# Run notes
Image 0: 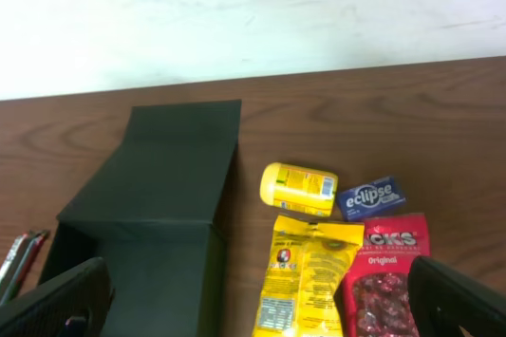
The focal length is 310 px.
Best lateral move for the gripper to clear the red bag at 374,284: left.
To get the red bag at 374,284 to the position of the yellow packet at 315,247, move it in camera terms 63 millimeters to the left, 37 millimeters up and 14 millimeters forward.
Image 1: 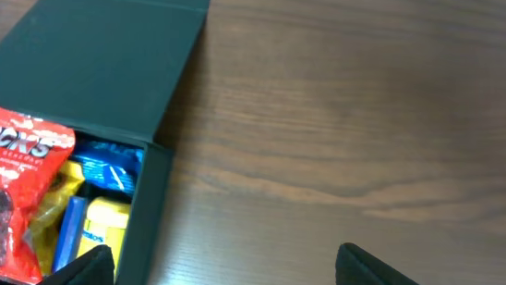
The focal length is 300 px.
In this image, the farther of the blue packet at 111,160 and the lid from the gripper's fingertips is the lid.
